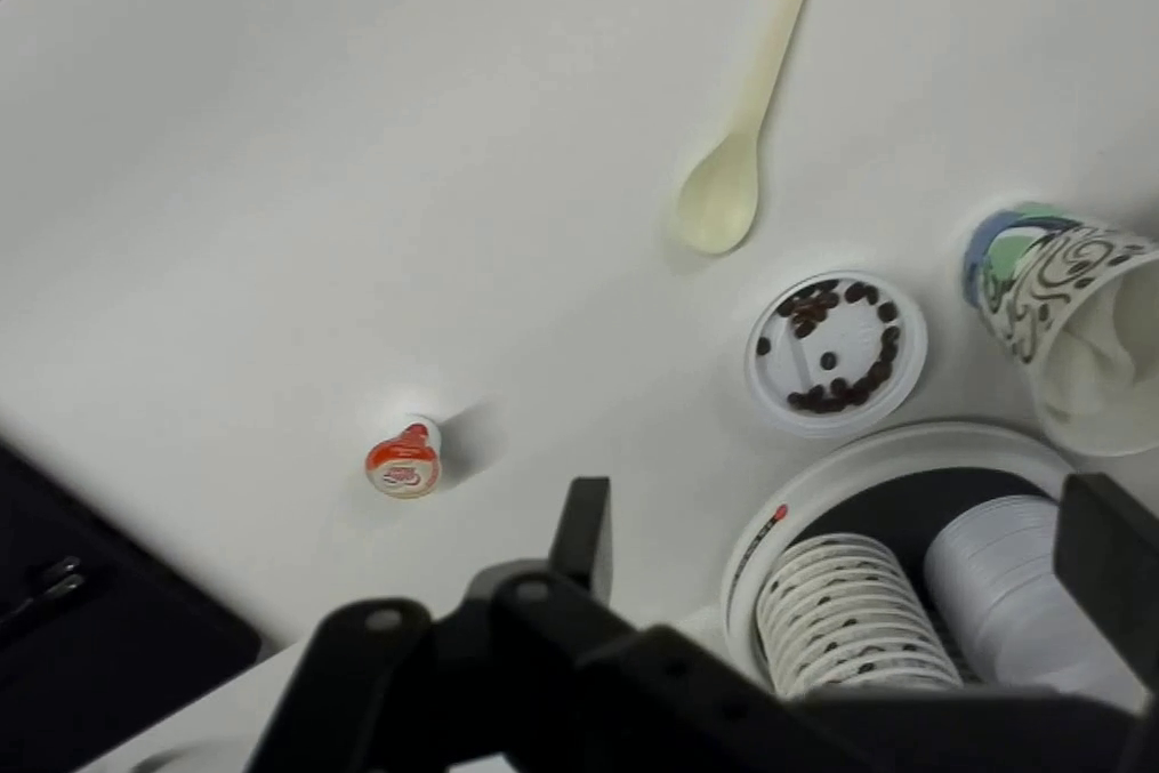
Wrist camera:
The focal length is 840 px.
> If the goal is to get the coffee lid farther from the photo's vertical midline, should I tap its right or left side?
Left
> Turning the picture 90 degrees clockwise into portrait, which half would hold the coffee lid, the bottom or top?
Bottom
